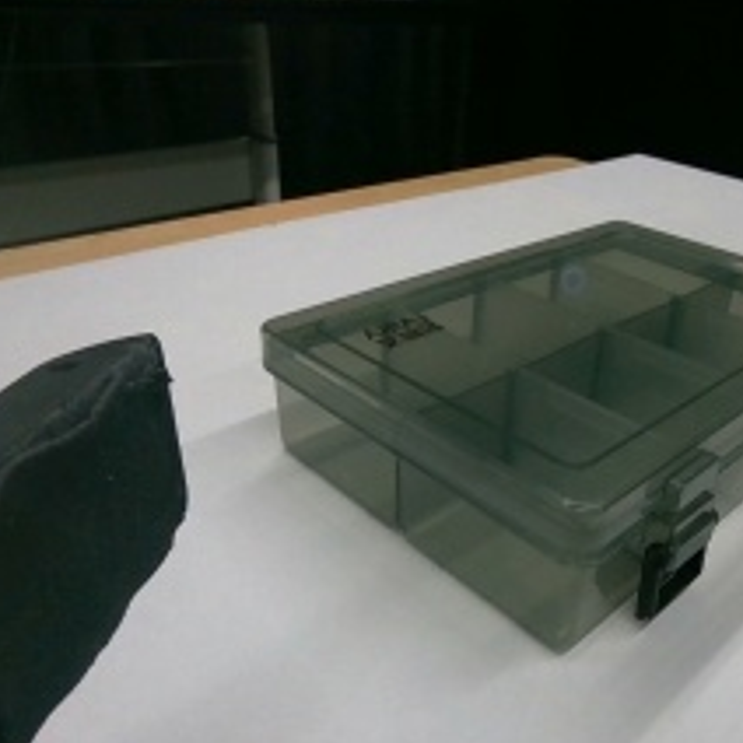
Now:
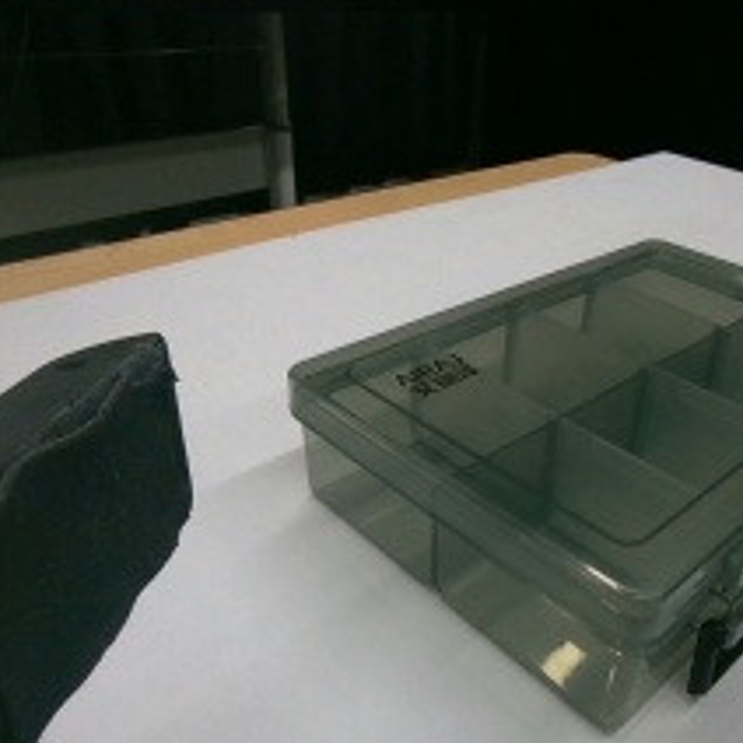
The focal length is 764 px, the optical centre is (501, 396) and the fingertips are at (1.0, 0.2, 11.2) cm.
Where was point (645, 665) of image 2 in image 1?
[590, 577]
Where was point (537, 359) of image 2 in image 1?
[504, 322]
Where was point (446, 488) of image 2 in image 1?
[408, 424]
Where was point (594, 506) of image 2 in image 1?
[545, 437]
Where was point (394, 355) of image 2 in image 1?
[365, 316]
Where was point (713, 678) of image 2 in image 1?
[660, 602]
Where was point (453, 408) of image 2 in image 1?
[420, 358]
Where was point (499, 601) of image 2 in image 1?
[461, 537]
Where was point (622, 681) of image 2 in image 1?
[569, 595]
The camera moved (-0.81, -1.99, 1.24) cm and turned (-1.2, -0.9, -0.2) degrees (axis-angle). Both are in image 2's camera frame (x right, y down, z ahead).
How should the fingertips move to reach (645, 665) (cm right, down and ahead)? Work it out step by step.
Same point in image 1: (590, 577)
Lens distortion: small
With the camera's turn undone = (590, 577) rotated by (1.2, 0.9, 0.2) degrees = (601, 561)
Parallax in y = 561 - 665 = -104 px
Pixels from centre = 561 - 396 = 165 px
Depth = (focal length × move down - pixels from centre × move ahead) / parallax = (764 × (-1.99) - 165 × 1.24) / (-104) = (-1520.36 - 204.6) / (-104) = -1724.96 / (-104) = 16.6 cm
Right of the camera = (x - centre x) × depth / focal length = (645 - 501) × 16.6 / 764 = 3.1 cm
Down from the camera = (y - centre y) × depth / focal length = (665 - 396) × 16.6 / 764 = 5.8 cm
Offset = (right, down, depth) - fingertips = (3.1, 5.8, 16.6) - (1.0, 0.2, 11.2) = (2.1, 5.6, 5.4) cm
Between the fingers? no
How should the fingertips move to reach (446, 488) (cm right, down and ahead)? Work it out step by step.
Same point in image 1: (408, 424)
Lens distortion: small
With the camera's turn undone = (408, 424) rotated by (1.2, 0.9, 0.2) degrees = (420, 408)
Parallax in y = 408 - 488 = -80 px
Pixels from centre = 408 - 396 = 12 px
Depth = (focal length × move down - pixels from centre × move ahead) / parallax = (764 × (-1.99) - 12 × 1.24) / (-80) = (-1520.36 - 14.88) / (-80) = -1535.24 / (-80) = 19.2 cm
Right of the camera = (x - centre x) × depth / focal length = (446 - 501) × 19.2 / 764 = -1.4 cm
Down from the camera = (y - centre y) × depth / focal length = (488 - 396) × 19.2 / 764 = 2.3 cm
Offset = (right, down, depth) - fingertips = (-1.4, 2.3, 19.2) - (1.0, 0.2, 11.2) = (-2.4, 2.1, 8.0) cm
Between the fingers? no
